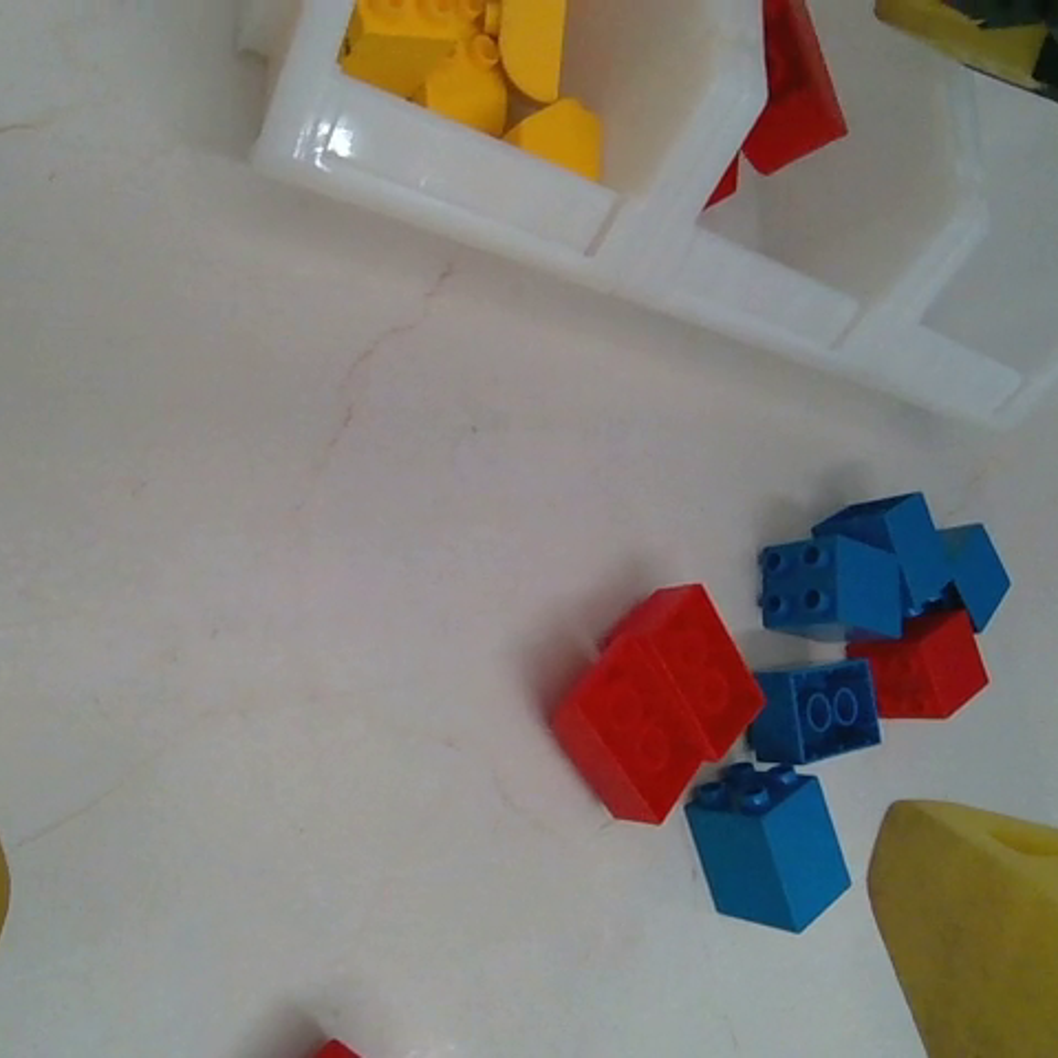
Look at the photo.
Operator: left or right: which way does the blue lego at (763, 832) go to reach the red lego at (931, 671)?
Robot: Right.
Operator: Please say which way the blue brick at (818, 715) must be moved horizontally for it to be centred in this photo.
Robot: Left.
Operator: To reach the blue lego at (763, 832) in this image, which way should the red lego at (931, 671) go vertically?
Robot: Down.
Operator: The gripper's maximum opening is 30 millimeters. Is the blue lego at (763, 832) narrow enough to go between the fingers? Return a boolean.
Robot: False
